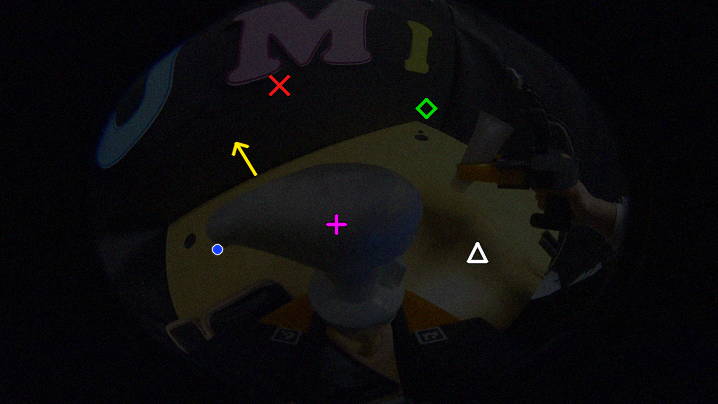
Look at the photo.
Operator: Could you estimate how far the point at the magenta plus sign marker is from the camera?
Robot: I'd say 1.7 in.
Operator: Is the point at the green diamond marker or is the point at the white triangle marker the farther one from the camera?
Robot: The point at the green diamond marker, by depth.
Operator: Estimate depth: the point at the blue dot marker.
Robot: About 12.2 in from the camera.
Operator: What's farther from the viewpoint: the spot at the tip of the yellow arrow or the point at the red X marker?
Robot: The farther one is the spot at the tip of the yellow arrow.
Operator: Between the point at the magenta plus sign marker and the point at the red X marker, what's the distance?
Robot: The distance is about 16.2 in.
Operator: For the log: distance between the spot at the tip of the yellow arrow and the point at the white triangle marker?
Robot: About 23.0 in apart.
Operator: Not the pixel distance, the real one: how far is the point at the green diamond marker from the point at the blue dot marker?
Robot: It comes to 35.7 in.
